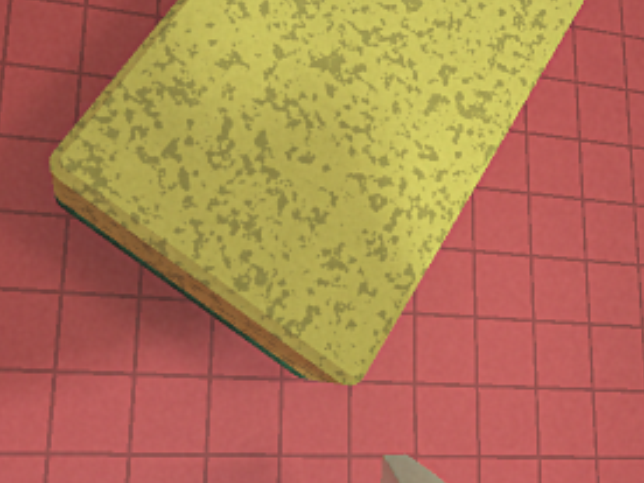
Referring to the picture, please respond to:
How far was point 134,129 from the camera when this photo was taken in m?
0.109

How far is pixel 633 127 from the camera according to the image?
19.2 cm

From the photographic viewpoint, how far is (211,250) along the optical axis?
11.1cm

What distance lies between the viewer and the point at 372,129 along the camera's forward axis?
0.127 m

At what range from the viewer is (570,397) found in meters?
0.170

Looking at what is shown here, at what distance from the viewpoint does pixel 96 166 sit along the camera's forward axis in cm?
10.5
